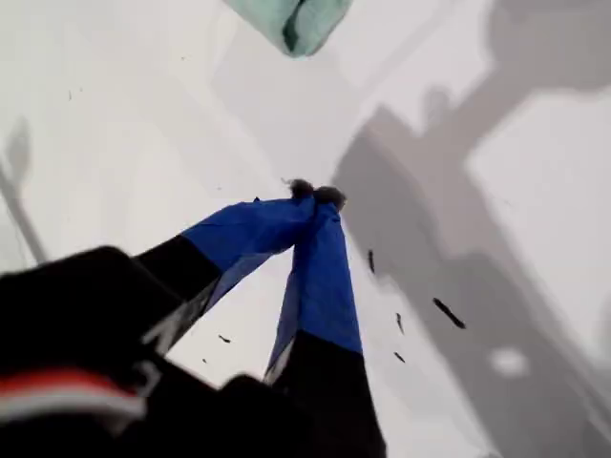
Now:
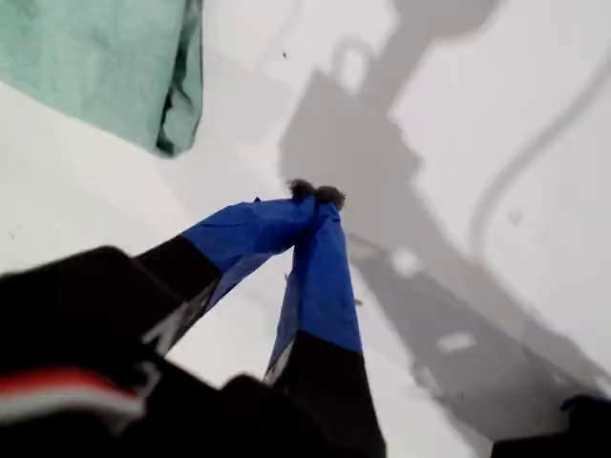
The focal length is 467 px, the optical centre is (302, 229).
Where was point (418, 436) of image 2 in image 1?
out of view
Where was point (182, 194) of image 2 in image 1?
[294, 138]
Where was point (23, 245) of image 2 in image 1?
[85, 117]
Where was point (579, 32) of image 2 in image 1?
out of view
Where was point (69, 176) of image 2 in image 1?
[163, 62]
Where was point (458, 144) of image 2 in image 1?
out of view
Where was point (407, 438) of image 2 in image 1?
out of view
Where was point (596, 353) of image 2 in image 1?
out of view
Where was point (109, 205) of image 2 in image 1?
[198, 114]
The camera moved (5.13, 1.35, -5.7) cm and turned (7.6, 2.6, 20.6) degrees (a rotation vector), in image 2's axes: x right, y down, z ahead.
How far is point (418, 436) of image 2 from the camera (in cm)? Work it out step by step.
In image 1: out of view, so can't triangulate
Estimated depth ≈ 25.7 cm
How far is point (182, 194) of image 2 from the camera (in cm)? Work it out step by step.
In image 1: (294, 138)
Lens distortion: small
Corrected for the turn = (294, 138) rotated by (-7.6, -2.6, -20.6) degrees = (253, 212)
Parallax in x = 253 − 182 = 71 px
Pixels from centre = 253 − 302 = -49 px
Depth = (focal length × move right − pixels from centre × move ahead) / parallax = (467 × 5.13 − (-49) × (-5.7)) / 71 = (2395.71 − 279.3) / 71 = 2116.41 / 71 = 29.8 cm
